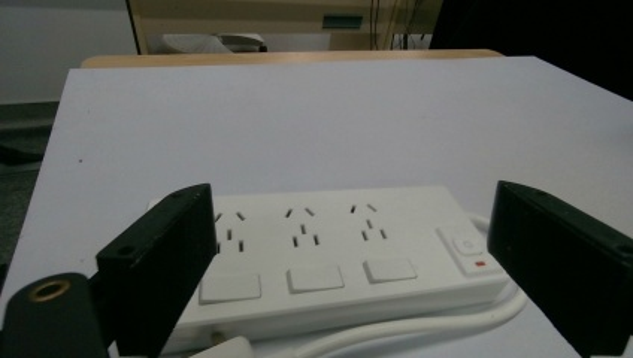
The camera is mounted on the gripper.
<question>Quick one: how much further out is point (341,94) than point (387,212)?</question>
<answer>Roughly 189 millimetres</answer>
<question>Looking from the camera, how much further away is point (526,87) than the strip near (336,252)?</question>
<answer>Roughly 338 millimetres</answer>
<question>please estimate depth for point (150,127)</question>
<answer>Roughly 297 millimetres</answer>
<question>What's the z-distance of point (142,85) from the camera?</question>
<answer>Roughly 358 millimetres</answer>
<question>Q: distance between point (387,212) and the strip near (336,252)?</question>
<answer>Roughly 52 millimetres</answer>
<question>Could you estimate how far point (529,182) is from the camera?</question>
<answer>Roughly 309 millimetres</answer>
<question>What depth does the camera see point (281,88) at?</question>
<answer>Roughly 398 millimetres</answer>
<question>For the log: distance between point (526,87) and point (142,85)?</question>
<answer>Roughly 565 millimetres</answer>
